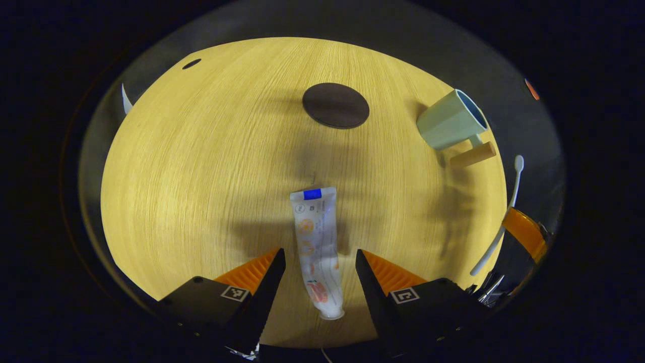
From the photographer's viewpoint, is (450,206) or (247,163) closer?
(247,163)

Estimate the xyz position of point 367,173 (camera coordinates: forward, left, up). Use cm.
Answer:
(17.8, -5.2, 1.4)

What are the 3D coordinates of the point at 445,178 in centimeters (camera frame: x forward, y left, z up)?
(20.7, -20.3, 1.1)

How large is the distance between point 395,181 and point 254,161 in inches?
6.47

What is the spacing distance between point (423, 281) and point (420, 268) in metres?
0.142

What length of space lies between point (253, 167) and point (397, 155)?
175 mm

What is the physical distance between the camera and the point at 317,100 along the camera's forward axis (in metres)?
0.178

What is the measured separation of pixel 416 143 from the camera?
0.204m

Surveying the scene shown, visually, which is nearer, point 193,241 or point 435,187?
point 193,241

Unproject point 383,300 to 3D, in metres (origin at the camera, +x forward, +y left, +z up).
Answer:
(0.063, -0.035, -0.074)

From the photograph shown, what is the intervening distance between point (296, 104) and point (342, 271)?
0.232 meters

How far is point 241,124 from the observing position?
0.160m

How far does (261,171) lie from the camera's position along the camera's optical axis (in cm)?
15.7

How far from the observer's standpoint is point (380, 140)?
19.0cm

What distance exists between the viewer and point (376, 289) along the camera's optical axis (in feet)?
0.247

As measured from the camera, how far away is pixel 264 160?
15.9cm

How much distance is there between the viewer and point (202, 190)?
0.141m

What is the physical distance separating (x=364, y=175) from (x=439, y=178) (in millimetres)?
137

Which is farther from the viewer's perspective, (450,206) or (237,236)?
(450,206)

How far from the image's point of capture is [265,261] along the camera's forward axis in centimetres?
10.9

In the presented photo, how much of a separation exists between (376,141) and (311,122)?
0.085 metres
